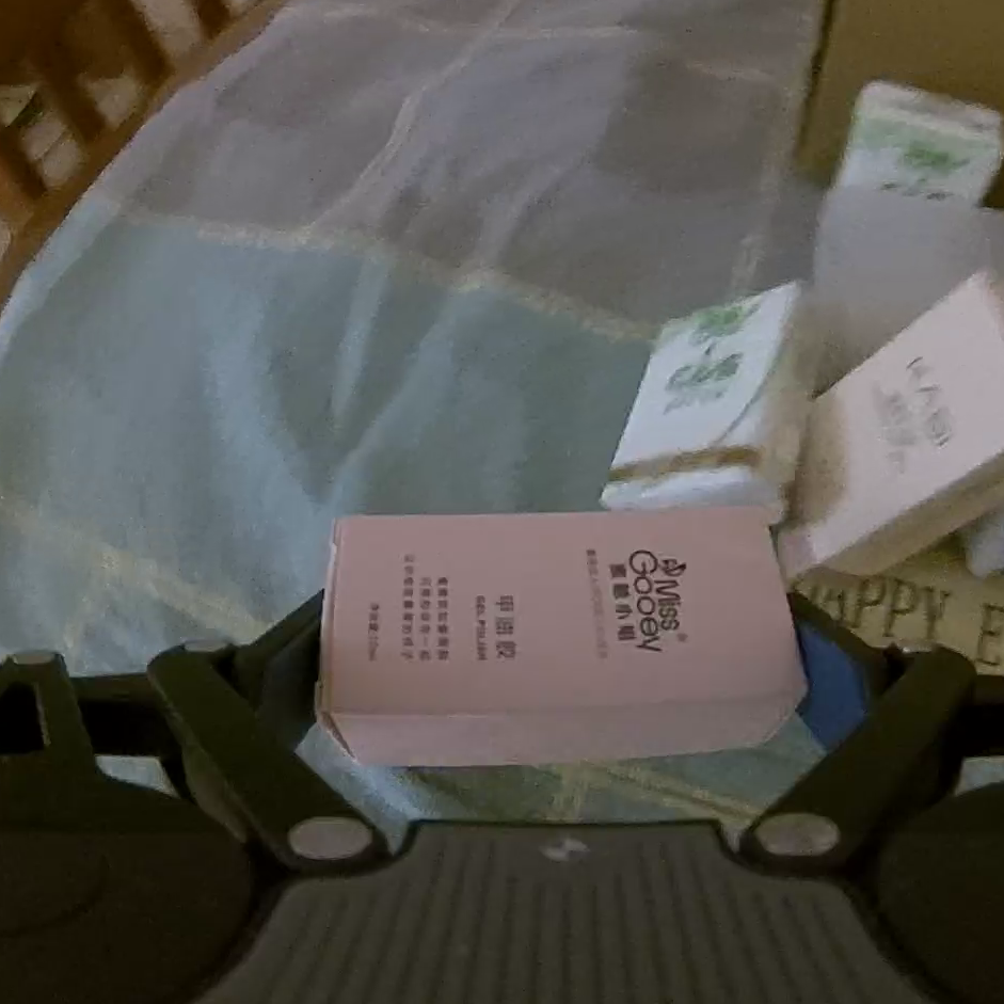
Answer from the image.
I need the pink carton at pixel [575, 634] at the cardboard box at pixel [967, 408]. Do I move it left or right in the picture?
right
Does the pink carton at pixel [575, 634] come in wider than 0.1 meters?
No
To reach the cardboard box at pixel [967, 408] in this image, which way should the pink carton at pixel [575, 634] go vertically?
up
